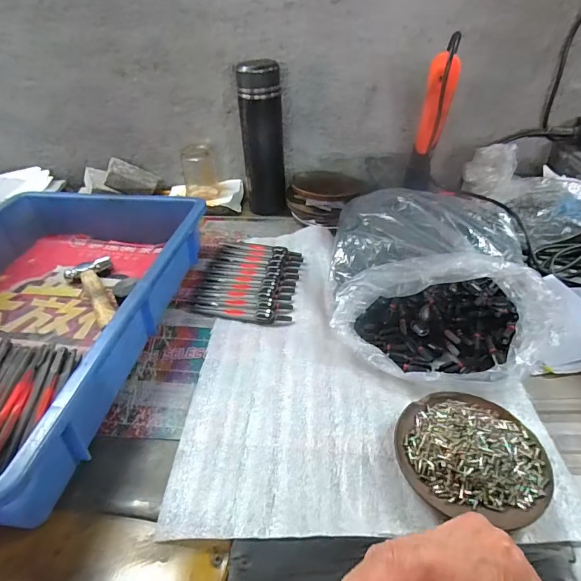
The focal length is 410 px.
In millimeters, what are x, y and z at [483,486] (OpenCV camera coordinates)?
(144, 146, 308)

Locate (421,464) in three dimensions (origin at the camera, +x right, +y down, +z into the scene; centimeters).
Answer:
(10.4, 13.8, 32.7)

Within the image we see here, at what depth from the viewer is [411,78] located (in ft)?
2.08

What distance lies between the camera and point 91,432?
0.35m

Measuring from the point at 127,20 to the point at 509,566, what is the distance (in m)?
0.76

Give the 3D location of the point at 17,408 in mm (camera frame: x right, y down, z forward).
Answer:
(-203, 87, 306)

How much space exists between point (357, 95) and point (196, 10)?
26.8 centimetres

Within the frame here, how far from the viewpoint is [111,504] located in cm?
31.8

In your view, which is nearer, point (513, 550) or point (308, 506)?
point (513, 550)

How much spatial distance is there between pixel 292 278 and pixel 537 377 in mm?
298

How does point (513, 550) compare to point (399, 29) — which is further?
point (399, 29)

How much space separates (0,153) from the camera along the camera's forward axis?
74.0 centimetres

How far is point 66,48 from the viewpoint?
0.66m

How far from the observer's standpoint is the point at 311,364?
0.42 m

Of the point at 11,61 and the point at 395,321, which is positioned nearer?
the point at 395,321

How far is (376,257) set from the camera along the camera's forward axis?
47.0cm

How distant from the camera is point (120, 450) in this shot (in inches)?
14.12

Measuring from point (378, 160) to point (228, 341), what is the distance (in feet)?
1.31

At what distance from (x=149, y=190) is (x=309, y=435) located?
53.1 centimetres

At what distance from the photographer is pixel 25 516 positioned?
0.923 feet

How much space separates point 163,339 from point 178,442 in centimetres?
13.9

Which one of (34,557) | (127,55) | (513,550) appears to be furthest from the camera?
(127,55)

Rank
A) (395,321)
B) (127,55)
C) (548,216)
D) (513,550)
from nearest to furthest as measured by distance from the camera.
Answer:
1. (513,550)
2. (395,321)
3. (548,216)
4. (127,55)
